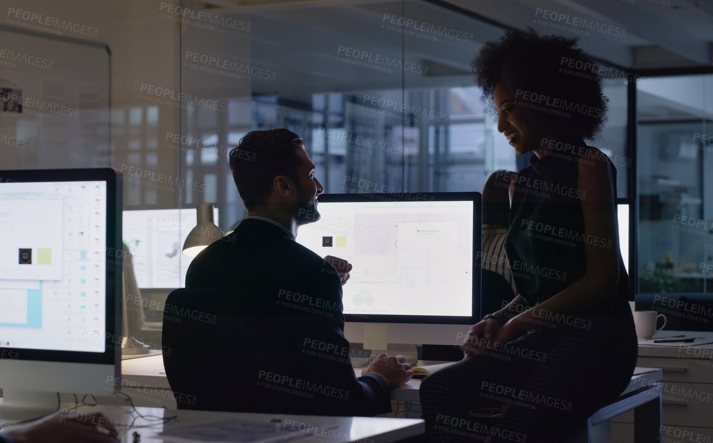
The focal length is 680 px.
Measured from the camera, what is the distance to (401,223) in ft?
6.68

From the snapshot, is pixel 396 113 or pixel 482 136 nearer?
pixel 396 113

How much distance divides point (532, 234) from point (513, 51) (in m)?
0.57

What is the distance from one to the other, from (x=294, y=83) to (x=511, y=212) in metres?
3.40

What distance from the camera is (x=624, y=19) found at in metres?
5.86

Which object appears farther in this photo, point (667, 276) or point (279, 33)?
point (667, 276)

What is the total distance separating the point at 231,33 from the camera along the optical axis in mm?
4453

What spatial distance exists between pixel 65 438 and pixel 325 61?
4235 mm

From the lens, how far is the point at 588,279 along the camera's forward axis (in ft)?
5.24

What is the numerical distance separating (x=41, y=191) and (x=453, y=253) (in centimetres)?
114

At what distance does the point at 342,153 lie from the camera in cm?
541

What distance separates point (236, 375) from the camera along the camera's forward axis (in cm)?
138

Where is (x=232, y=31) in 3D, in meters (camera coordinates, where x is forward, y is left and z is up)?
(4.46, 0.82, 1.25)

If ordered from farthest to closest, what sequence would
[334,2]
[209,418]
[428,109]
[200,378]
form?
[428,109], [334,2], [200,378], [209,418]

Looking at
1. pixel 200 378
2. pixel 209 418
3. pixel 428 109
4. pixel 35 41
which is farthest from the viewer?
pixel 428 109

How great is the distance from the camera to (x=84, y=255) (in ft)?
4.09

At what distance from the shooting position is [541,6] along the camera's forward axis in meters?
5.53

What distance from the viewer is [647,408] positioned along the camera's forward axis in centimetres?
209

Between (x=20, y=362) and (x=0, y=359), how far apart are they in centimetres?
5

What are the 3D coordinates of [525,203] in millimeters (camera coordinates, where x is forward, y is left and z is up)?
(1788, -446, 49)

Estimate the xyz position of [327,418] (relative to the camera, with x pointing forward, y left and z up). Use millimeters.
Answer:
(1158, 50, -337)

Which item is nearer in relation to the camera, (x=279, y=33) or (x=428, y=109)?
(x=279, y=33)

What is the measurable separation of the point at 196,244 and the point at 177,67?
2.04 meters
